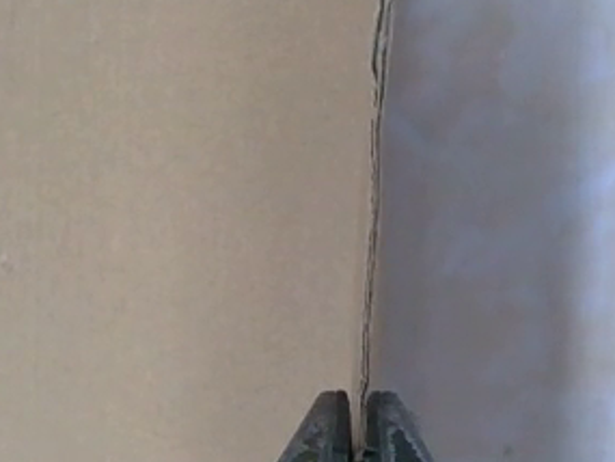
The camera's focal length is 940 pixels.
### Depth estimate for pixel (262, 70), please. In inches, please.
8.2 inches

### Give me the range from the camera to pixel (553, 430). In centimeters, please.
22.0 centimeters

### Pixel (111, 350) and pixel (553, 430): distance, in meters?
0.108 meters

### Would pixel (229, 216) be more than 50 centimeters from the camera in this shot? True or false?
False

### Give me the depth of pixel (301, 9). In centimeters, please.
20.9 centimeters

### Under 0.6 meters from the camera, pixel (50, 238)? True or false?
True

